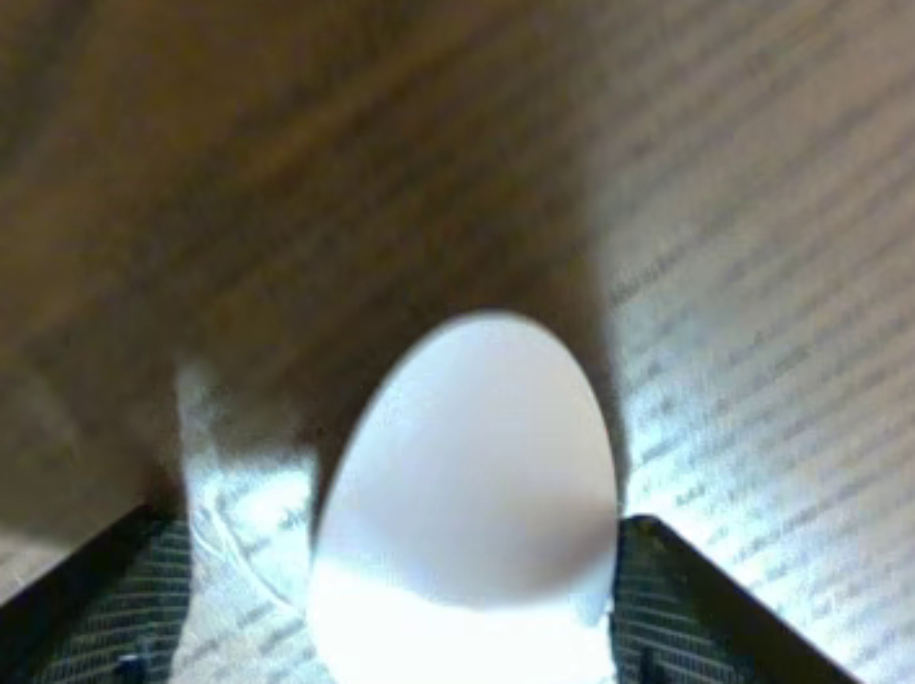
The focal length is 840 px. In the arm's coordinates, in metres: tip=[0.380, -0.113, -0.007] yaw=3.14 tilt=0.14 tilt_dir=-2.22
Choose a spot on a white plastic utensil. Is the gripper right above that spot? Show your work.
White plastic utensil: pixel (462, 568)
Spot straight below the gripper: (392, 577)
Error right in the image ~ 0.008 m
Error up in the image ~ 0.002 m
Image right, in the arm's axes = (cos(yaw), sin(yaw)) = (cos(3.14), sin(3.14)) = (-1.000, 0.002)
Image up, in the arm's axes = (-sin(yaw), cos(yaw)) = (-0.002, -1.000)
Move = error right * image right + error up * image up = 0.008 * (-1.000, 0.002) + 0.002 * (-0.002, -1.000) = (-0.008, -0.002) m
Goal = tip + move = (0.380, -0.113) + (-0.008, -0.002) = (0.372, -0.115) m
Length of the move = sqrt((-0.008)**2 + (-0.002)**2) = 0.008 m
Lined up (within 0.02 m)? 0.008 < 0.02, so yes
